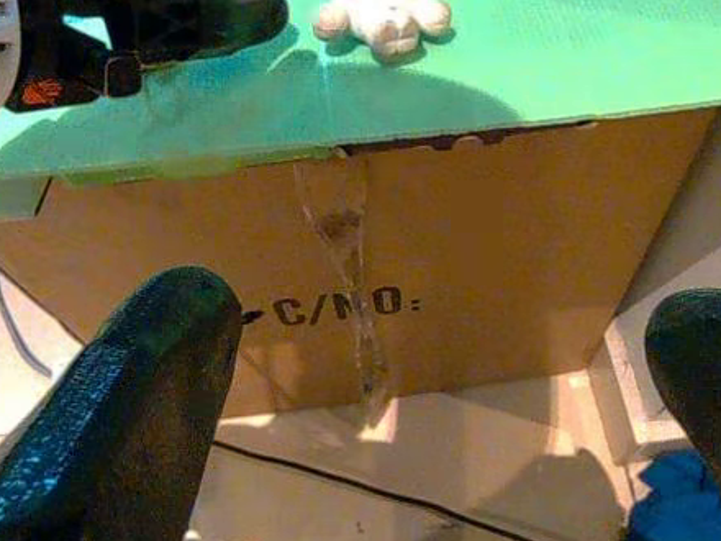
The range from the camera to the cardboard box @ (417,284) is 54.6 cm.
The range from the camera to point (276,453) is 79.6 cm.
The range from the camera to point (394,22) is 26.1 cm.
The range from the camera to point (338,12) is 26.7 cm.
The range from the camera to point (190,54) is 23.4 cm.
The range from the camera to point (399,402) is 80.4 cm.
